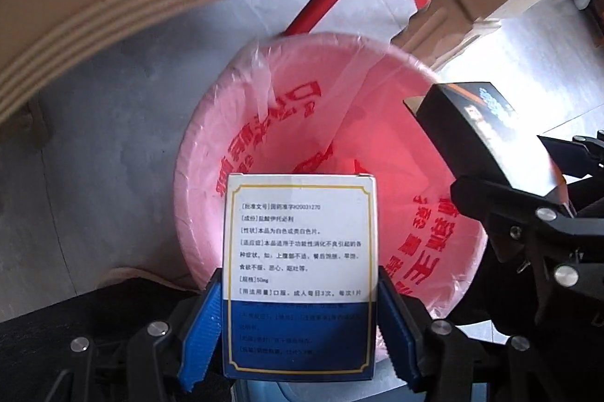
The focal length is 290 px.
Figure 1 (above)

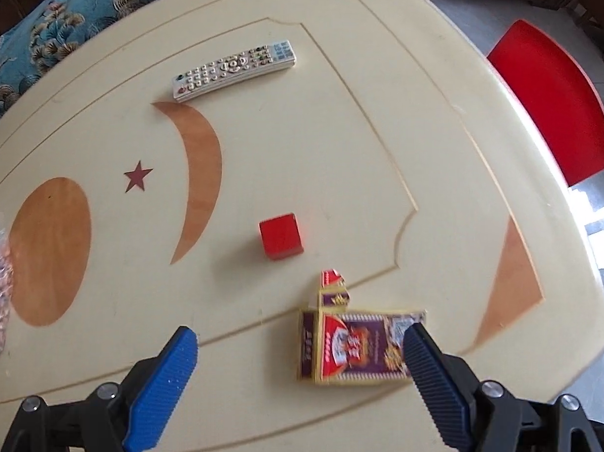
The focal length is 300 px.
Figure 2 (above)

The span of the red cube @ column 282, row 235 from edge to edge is 3 centimeters.
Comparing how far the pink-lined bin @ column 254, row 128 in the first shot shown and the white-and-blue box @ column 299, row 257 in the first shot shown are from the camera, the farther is the pink-lined bin.
